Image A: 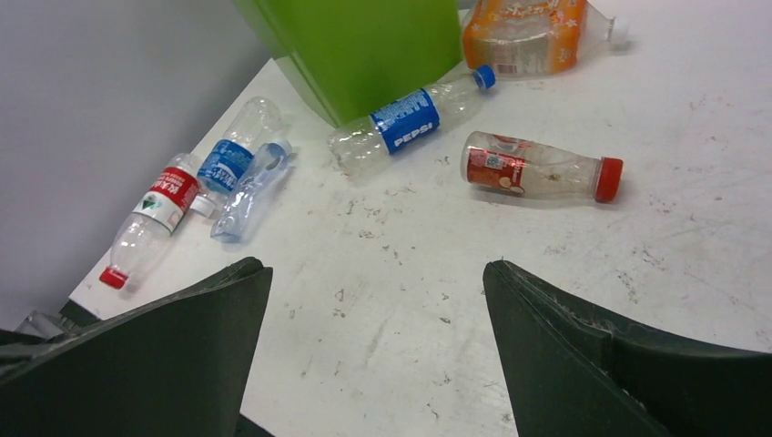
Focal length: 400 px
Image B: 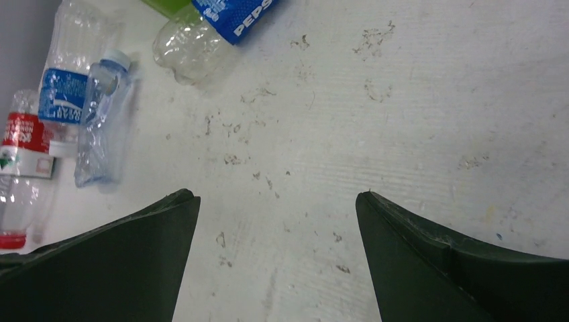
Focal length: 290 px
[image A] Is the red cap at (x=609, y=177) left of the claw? nope
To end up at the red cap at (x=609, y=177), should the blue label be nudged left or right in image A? right
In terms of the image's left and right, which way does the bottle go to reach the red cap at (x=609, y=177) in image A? right
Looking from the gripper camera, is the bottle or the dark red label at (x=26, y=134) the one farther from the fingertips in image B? dark red label
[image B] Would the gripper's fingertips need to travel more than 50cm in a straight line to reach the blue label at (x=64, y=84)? nope
